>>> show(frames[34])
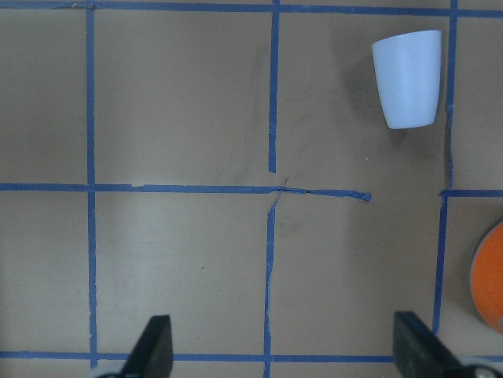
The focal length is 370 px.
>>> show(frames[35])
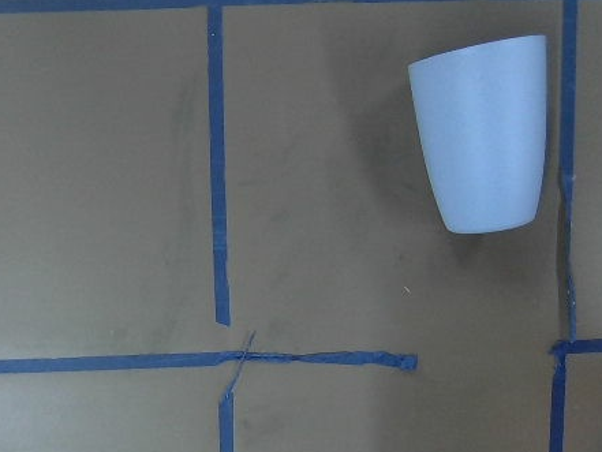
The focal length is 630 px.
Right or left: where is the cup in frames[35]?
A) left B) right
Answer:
B
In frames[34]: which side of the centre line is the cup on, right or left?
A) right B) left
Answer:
A
